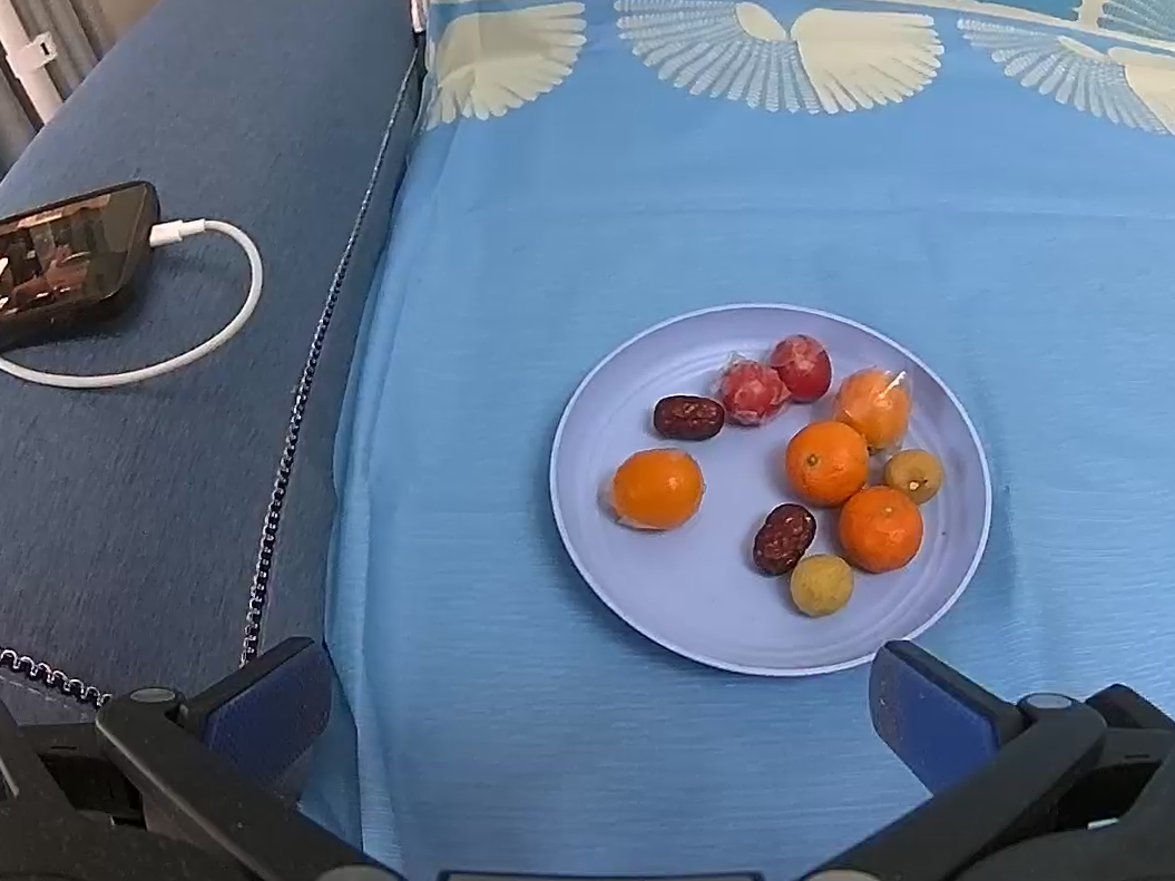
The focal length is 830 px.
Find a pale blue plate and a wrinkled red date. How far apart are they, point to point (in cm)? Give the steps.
Pale blue plate: at (687, 585), depth ≈ 34.5 cm
Wrinkled red date: at (786, 529), depth ≈ 33.8 cm
Gap in the image plane ≈ 4.7 cm
Depth gap = 34.5 − 33.8 = 0.7 cm
Total distance = √(gap in the image plane² + depth gap²) = √(4.7² + 0.7²) = 4.8 cm
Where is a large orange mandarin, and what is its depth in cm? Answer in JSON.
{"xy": [880, 525], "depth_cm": 32.9}
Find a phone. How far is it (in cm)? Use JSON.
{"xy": [45, 273], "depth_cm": 25.8}
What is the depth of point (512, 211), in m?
0.504
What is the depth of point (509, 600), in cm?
34.7
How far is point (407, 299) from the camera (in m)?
0.450
